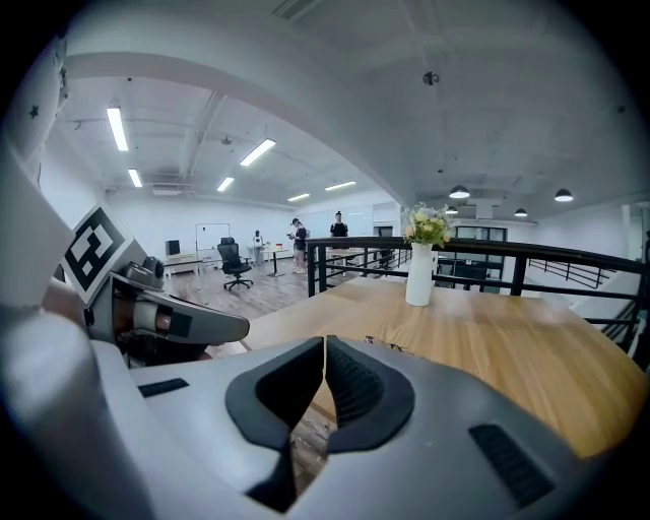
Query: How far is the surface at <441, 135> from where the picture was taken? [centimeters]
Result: 223.5 centimeters.
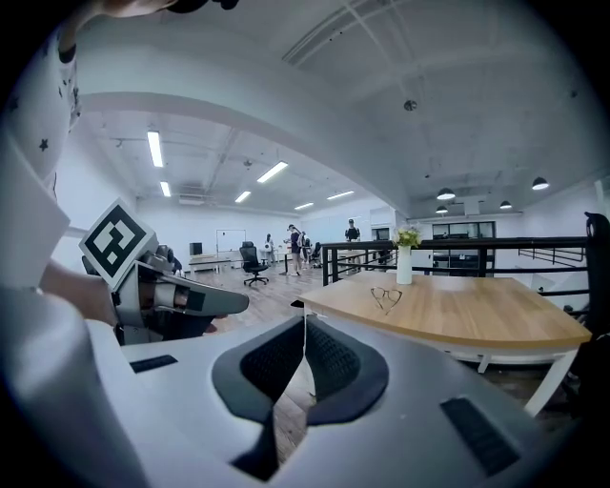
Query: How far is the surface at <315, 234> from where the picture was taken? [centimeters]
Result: 559.5 centimeters.
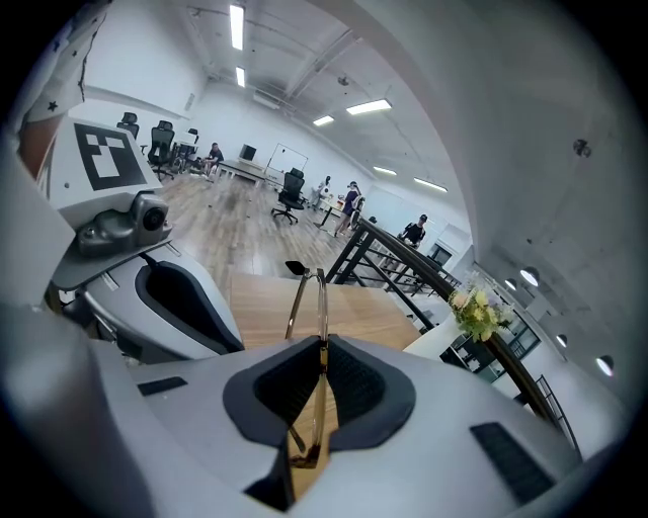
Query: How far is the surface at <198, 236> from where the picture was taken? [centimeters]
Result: 149.2 centimeters.
